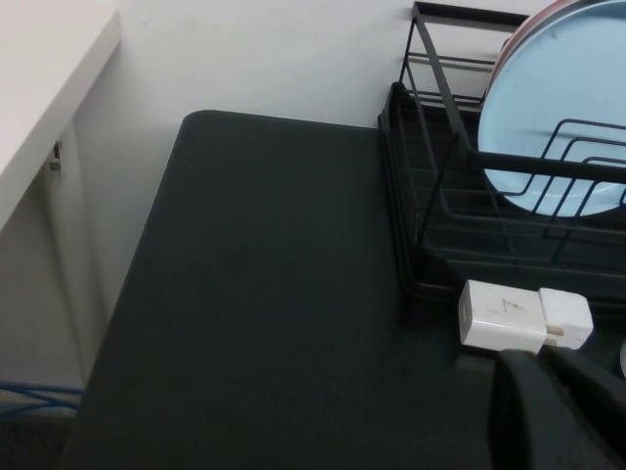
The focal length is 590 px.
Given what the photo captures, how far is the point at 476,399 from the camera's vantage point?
1.310 ft

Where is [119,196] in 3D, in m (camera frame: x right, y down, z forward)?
(-0.254, -0.062, 0.797)

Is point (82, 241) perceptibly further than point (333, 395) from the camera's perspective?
Yes

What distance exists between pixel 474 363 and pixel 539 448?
1.188 ft

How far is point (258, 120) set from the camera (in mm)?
681

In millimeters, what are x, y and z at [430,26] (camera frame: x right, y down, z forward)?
(138, -245, 677)

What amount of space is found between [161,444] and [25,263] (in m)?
0.578

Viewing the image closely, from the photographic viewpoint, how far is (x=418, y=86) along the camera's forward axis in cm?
71.4

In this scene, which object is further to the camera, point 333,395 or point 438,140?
point 438,140

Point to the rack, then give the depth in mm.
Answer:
(430, 245), 482 mm

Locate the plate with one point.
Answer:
[558,109]

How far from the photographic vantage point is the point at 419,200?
0.538 meters

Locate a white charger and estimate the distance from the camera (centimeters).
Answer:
(505,315), 42.5 centimeters

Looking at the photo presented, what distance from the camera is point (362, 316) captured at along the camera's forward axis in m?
0.452

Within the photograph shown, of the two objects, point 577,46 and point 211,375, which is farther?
point 577,46

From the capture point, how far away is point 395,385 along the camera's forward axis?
40.1 centimetres

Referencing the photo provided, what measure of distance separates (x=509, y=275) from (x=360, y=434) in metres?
0.186

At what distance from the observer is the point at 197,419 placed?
14.46 inches

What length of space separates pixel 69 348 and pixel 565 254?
76.0 centimetres

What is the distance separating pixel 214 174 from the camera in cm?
58.6
